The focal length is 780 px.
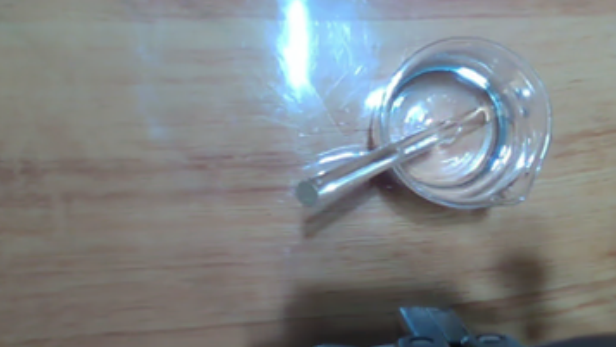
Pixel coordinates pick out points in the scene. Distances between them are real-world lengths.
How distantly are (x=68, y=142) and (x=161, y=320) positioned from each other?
0.398 ft

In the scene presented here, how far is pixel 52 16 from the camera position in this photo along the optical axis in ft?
1.53

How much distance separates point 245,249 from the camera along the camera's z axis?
471mm

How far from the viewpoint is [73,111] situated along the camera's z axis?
18.47 inches

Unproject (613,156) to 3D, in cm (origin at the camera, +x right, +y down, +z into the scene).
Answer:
(18.1, -1.0, 46.8)

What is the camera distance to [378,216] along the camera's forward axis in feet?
1.54

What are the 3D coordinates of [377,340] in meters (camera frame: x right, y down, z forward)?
(0.041, 0.100, 0.473)

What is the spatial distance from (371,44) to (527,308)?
18.3 cm

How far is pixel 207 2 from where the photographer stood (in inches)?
18.35

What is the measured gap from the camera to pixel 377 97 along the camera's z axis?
1.537 feet

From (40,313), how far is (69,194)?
0.243ft

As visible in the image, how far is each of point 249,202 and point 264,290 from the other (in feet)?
0.18

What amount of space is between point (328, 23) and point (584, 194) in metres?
0.18

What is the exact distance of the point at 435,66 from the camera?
0.46 meters

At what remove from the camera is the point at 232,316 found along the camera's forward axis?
18.61 inches

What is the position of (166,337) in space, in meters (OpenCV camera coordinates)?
(-0.085, 0.099, 0.473)

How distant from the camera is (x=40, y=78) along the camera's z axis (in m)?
0.47

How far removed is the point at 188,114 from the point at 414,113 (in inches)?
5.34
